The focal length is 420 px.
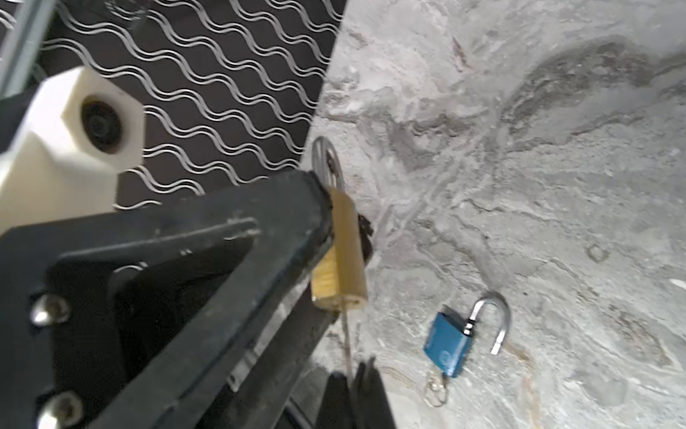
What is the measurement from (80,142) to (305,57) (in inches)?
24.58

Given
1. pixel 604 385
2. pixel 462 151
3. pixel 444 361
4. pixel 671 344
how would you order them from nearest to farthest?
pixel 671 344 < pixel 604 385 < pixel 444 361 < pixel 462 151

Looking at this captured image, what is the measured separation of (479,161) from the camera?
38.3 cm

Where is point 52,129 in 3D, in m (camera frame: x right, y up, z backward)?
(-0.097, 0.028, -0.141)

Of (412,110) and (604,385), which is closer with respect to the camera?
(604,385)

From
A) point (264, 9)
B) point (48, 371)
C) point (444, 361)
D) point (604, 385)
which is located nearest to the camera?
point (48, 371)

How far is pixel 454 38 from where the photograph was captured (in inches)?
17.41

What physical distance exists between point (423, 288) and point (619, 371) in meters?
0.172

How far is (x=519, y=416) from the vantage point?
0.315 metres

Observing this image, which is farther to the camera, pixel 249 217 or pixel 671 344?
pixel 671 344

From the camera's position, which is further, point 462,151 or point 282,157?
point 282,157

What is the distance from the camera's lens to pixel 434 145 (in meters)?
0.437

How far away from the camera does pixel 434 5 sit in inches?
19.04

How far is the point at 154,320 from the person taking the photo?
12.7 cm

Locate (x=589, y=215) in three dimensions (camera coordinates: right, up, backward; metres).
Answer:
(0.176, 0.001, -0.297)

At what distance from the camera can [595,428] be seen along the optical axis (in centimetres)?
27.4

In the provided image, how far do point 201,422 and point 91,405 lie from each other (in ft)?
0.104

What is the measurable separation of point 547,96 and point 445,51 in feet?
0.490

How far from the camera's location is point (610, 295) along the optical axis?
0.278 metres

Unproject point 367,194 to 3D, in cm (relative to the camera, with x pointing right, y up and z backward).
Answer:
(2.9, 2.5, -51.4)

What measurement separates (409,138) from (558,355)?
0.254m

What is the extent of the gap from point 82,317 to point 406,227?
0.364 metres

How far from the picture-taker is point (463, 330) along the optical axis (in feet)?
1.172
